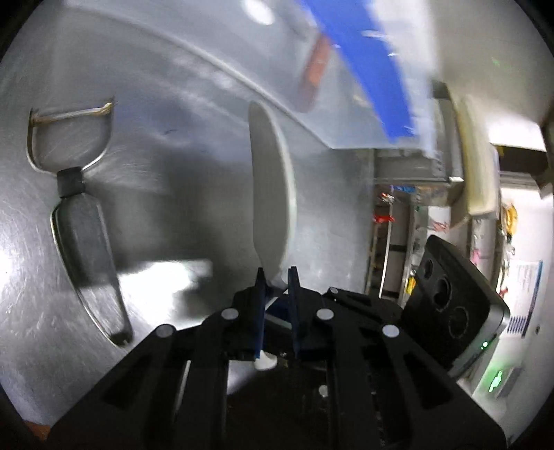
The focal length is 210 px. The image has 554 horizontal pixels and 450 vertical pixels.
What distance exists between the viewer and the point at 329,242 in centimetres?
28.8

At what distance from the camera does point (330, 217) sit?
0.285 m

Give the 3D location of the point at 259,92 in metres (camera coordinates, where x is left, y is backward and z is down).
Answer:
(0.014, -0.162, -0.114)

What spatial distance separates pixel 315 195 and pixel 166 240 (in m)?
0.180

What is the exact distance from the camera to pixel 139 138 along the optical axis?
0.094 m

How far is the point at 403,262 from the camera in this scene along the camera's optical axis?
200.2 cm

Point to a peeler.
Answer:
[81,215]

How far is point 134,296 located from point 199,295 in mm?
49

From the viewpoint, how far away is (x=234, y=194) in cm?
15.4

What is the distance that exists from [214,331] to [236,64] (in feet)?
0.592

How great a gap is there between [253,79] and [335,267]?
0.889 ft

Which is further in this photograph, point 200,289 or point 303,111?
point 303,111

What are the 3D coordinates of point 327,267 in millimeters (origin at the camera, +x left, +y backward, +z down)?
(-72, -293, 63)

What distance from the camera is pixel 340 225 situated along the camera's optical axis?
0.312m

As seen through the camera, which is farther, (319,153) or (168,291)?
(319,153)

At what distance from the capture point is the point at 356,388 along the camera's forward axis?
0.041m

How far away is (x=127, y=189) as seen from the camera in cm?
9.3

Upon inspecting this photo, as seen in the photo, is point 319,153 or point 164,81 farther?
point 319,153
